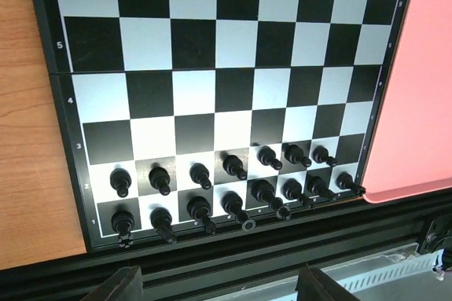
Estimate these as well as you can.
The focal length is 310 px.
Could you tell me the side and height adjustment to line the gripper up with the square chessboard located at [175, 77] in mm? Left 32 mm, up 43 mm
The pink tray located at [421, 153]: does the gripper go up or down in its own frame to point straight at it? Down
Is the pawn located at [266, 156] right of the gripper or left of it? Right
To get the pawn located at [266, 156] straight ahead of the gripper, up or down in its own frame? Down
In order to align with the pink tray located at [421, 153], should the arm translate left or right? Right
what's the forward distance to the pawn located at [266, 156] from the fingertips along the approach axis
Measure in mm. 175 mm
